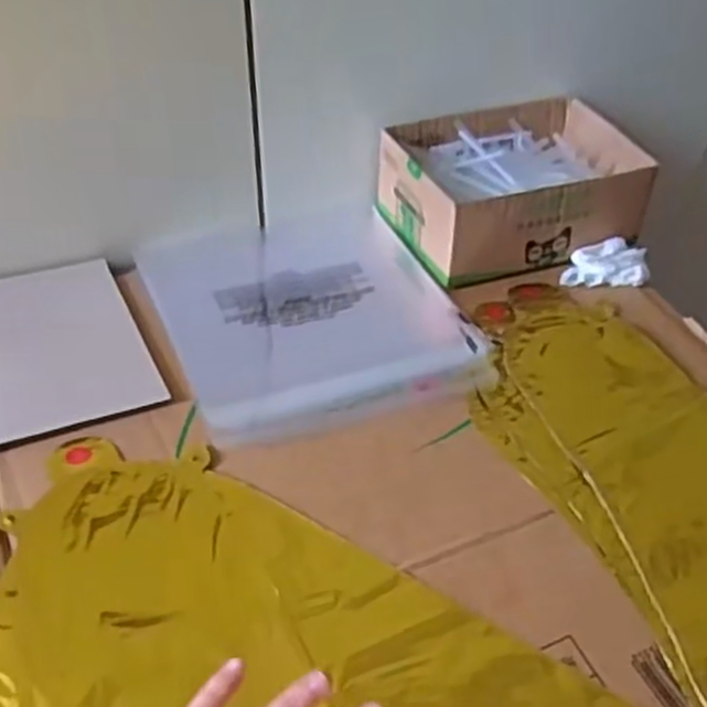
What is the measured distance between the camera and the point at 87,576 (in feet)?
1.53

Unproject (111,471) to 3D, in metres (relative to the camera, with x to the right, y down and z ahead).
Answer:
(-0.146, 0.075, 0.524)

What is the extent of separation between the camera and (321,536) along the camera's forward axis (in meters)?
0.49

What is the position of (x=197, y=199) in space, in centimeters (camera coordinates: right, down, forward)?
(-12.9, -12.3, 77.2)

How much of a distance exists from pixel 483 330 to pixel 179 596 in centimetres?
30.2

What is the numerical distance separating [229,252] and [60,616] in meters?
0.37

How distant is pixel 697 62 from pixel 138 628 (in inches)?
28.82

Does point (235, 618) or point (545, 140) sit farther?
point (545, 140)

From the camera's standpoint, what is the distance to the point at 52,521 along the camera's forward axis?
49.3 centimetres

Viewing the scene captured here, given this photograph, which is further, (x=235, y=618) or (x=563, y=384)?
(x=563, y=384)

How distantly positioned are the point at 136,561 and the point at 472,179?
1.354ft

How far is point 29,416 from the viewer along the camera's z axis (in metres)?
0.57

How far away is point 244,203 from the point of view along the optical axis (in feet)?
2.57

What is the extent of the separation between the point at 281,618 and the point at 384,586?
60mm

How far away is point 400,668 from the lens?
42.7 cm

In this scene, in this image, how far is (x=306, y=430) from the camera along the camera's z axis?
22.19 inches

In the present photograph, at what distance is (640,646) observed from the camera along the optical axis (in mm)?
442

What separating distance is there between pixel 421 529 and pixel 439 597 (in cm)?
5.1

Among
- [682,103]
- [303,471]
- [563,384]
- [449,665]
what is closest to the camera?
[449,665]

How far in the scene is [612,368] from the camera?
59.9 cm

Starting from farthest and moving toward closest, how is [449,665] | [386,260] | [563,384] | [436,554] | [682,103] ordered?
[682,103] → [386,260] → [563,384] → [436,554] → [449,665]

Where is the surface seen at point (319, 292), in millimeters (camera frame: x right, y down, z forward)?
(-24, -40, 662)
